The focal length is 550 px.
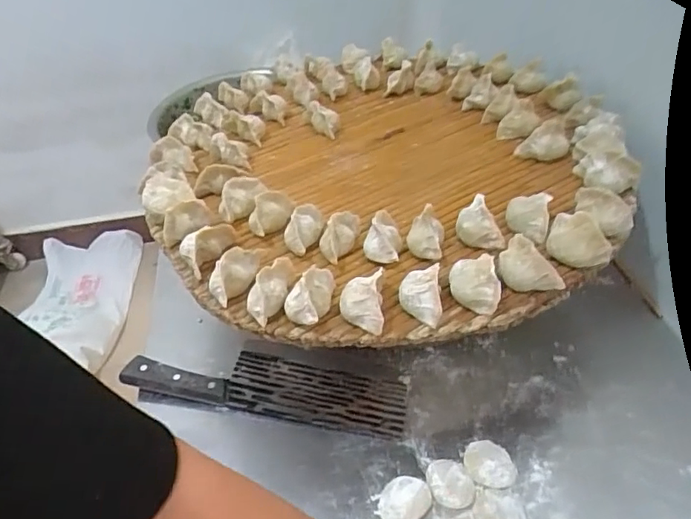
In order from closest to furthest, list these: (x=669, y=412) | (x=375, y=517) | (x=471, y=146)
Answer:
1. (x=375, y=517)
2. (x=669, y=412)
3. (x=471, y=146)

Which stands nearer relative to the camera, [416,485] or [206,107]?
[416,485]

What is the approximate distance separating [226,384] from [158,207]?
7.84 inches

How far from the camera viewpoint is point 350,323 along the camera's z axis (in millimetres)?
436

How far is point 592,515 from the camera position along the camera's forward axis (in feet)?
1.536

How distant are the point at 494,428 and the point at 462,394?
0.049m

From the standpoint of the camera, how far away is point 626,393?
0.558 metres

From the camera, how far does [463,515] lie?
0.479 meters

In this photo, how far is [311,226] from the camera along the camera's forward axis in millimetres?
503

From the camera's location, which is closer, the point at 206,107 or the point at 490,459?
the point at 490,459

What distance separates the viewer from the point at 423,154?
61.9 cm

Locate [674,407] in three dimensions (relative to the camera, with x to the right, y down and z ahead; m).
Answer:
(0.322, 0.144, 0.536)

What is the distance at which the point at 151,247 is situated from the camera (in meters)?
1.986

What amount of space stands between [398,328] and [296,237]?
0.128 metres

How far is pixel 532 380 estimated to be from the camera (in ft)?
1.900

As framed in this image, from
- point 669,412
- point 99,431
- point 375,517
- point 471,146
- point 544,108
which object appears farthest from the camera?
point 544,108

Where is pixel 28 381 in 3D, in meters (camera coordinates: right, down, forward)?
(-0.154, 0.060, 0.267)

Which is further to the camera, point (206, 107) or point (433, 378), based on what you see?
point (206, 107)

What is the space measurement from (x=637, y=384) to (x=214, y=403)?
1.444 feet

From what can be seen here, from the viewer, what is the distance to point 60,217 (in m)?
1.944

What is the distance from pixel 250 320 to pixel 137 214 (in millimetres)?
1605

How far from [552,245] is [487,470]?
0.215m

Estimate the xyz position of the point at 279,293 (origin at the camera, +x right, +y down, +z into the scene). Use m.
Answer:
(-0.054, 0.028, 0.447)
